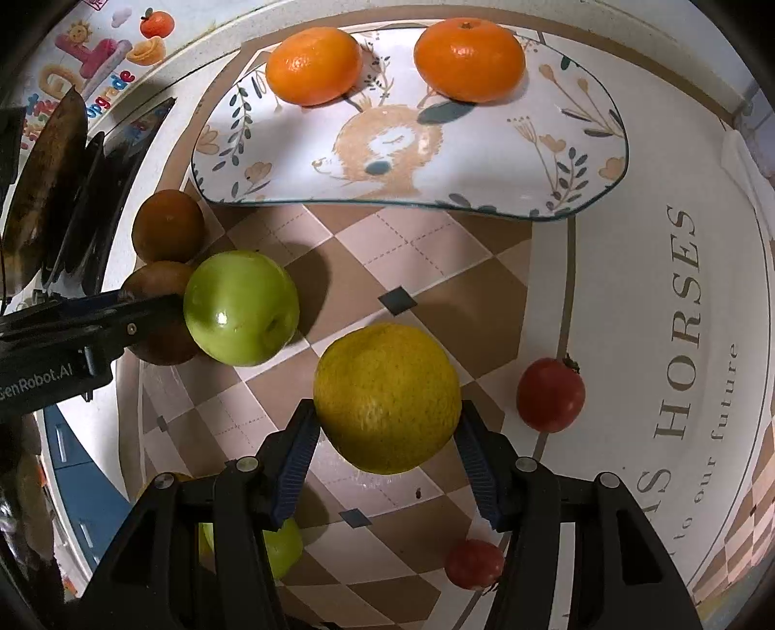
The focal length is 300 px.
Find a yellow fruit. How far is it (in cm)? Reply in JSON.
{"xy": [386, 390], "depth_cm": 8.8}
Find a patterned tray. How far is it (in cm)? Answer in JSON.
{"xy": [547, 151], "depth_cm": 12.3}
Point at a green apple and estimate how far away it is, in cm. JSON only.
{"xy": [240, 303], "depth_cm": 11.2}
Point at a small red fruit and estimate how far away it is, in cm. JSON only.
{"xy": [550, 390], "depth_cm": 10.4}
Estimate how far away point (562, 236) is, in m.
0.128
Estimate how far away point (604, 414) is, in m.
0.117
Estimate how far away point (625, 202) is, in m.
0.119
